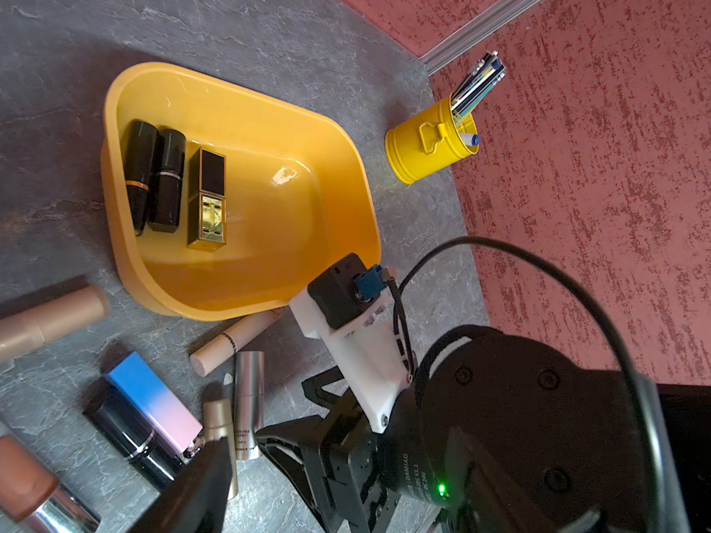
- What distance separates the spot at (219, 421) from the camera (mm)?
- 246 millimetres
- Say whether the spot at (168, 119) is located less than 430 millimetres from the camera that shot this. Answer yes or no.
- yes
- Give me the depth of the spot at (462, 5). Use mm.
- 693 millimetres
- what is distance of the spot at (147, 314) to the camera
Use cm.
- 24.1 centimetres
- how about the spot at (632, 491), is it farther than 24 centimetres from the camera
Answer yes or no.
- no
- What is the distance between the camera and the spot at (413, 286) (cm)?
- 53.5 centimetres
